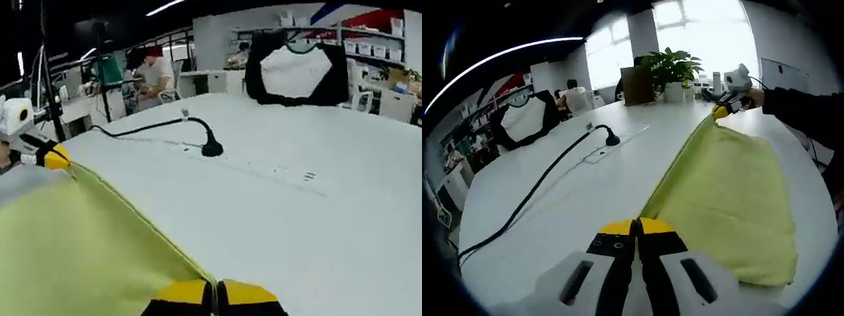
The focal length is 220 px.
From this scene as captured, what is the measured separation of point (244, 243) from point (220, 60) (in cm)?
648.2

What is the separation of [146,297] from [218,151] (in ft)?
0.883

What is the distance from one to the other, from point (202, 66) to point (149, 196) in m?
6.767

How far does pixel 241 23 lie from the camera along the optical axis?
510.2 cm

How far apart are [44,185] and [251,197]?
14.68 inches

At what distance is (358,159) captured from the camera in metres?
0.319

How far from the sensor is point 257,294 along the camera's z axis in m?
0.081

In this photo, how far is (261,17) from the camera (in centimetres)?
468.1

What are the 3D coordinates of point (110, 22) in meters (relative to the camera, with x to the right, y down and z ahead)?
(-0.941, -1.317, 1.643)

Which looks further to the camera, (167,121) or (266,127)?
(167,121)

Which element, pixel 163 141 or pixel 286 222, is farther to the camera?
pixel 163 141

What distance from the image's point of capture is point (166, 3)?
13.480ft

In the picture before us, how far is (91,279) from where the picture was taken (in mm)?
149

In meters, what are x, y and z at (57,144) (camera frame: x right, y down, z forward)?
(-0.288, -0.032, 0.343)

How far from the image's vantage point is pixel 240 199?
0.829 ft

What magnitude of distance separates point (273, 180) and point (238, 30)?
605.4 centimetres

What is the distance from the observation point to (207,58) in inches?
243.20

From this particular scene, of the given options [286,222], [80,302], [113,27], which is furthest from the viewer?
[113,27]

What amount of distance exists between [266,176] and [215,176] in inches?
2.81

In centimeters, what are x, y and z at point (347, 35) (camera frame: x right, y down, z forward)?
(278.7, -267.4, 340.7)

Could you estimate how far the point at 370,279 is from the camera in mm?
125

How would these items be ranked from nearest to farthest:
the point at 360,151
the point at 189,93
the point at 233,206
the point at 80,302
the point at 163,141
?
1. the point at 80,302
2. the point at 233,206
3. the point at 360,151
4. the point at 163,141
5. the point at 189,93
